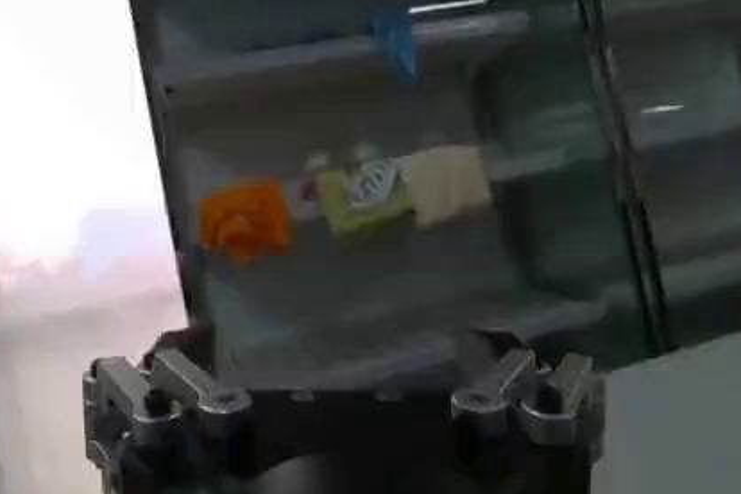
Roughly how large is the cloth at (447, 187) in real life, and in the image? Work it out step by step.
Actual size ≈ 15.8 cm
Endpoints: (434, 148), (457, 216)
Apparent size = sqrt((457 - 434)^2 + (216 - 148)^2) = 72 px
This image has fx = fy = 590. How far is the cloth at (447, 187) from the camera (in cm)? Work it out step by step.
Distance from the camera = focal length * actual size / apparent size = 590 * 15.8 / 72 = 129.5 cm
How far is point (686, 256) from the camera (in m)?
1.618
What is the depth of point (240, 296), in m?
1.578
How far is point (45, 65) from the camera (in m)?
1.771
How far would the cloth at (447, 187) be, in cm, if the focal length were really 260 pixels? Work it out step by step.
Distance from the camera = focal length * actual size / apparent size = 260 * 15.8 / 72 = 57.1 cm
